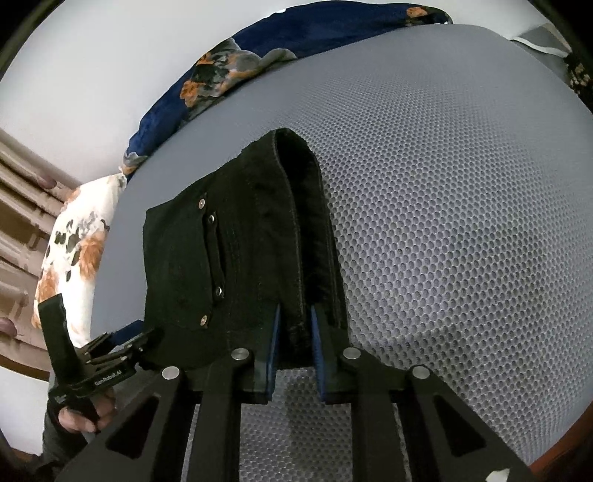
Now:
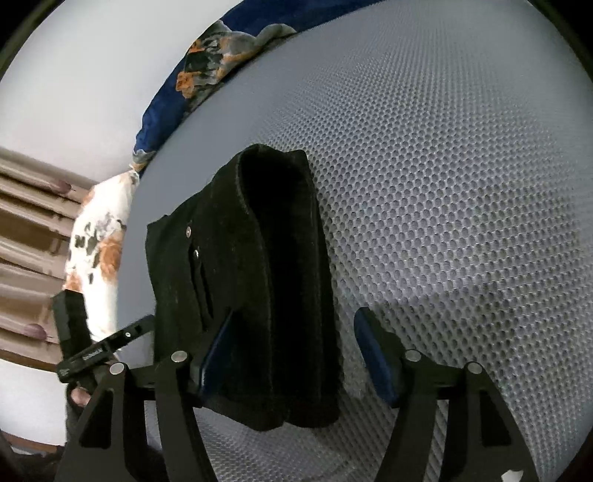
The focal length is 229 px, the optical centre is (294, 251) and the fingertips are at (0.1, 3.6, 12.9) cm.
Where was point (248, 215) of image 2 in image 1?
[283, 175]
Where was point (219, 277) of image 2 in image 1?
[239, 240]
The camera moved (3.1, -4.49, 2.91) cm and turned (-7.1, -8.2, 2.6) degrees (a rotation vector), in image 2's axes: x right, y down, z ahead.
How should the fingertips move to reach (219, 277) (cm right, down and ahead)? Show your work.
Same point in image 1: (239, 240)
Lens distortion: small
Without the rotation = (239, 240) rotated by (7.1, 8.2, -2.6) degrees = (271, 214)
Parallax in y = 214 - 277 = -63 px
Pixels from centre = 214 - 251 = -37 px
Depth = (focal length × move down - pixels from centre × move ahead) / parallax = (229 × (-4.49) - (-37) × 2.91) / (-63) = (-1028.21 - (-107.67)) / (-63) = -920.54 / (-63) = 14.6 cm
Right of the camera ≈ -5.1 cm
Down from the camera ≈ 1.8 cm
Offset = (right, down, depth) - fingertips = (-5.1, 1.8, 14.6) - (0.1, 3.6, 12.9) = (-5.2, -1.8, 1.7) cm
Is that point where the fingertips would close? no
